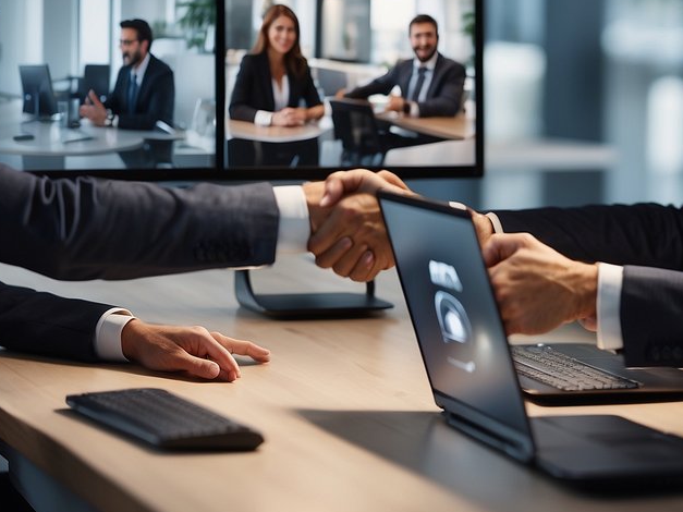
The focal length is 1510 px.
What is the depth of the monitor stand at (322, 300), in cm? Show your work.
Opposite edges: (234, 292), (393, 307)
True size ≈ 28.2 cm
Size in the image = √((393 − 234)² + (307 − 292)²) = 160 px
Distance = focal length × true size ÷ size in the image = 1510 × 28.2 ÷ 160 = 266.1 cm
